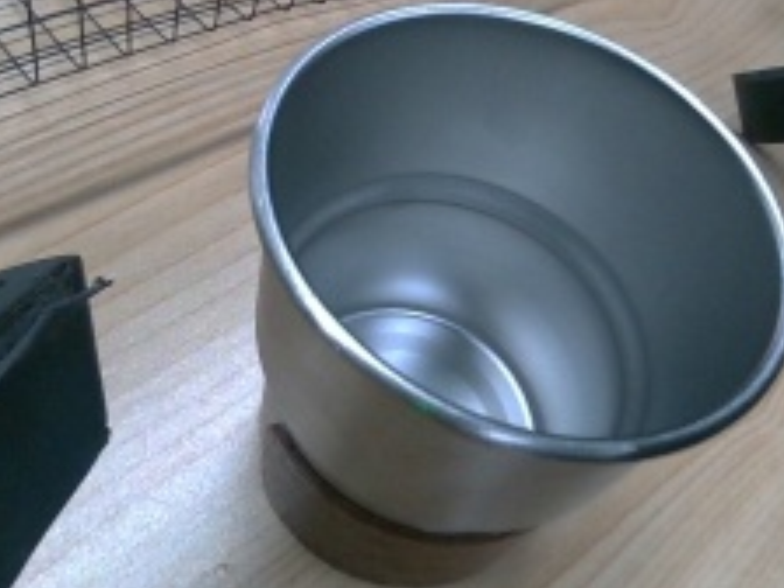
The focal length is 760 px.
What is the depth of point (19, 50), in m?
0.208
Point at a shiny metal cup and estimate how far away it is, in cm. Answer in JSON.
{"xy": [530, 285], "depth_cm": 16.1}
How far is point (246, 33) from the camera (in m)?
0.232
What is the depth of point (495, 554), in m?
0.142
